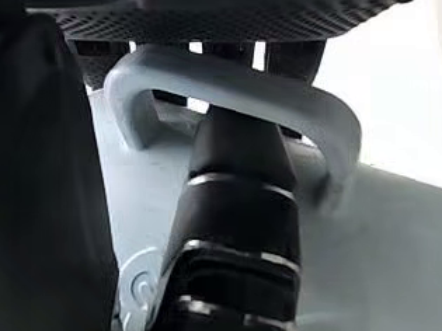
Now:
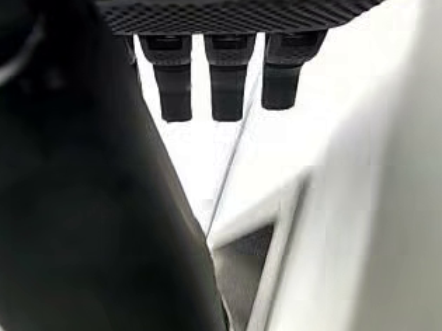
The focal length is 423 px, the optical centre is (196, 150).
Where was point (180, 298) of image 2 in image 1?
on the gripper
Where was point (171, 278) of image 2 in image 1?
on the gripper
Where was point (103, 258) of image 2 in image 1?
on the gripper
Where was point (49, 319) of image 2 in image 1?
on the gripper
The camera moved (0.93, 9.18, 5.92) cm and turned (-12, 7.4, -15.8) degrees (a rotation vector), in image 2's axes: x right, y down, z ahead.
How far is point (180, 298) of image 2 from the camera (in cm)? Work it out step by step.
Match in image 1: it moves with the camera, so can't triangulate
Estimated depth ≈ 6.5 cm
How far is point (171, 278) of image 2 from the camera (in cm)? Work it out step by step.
Match in image 1: it moves with the camera, so can't triangulate
Estimated depth ≈ 6.4 cm
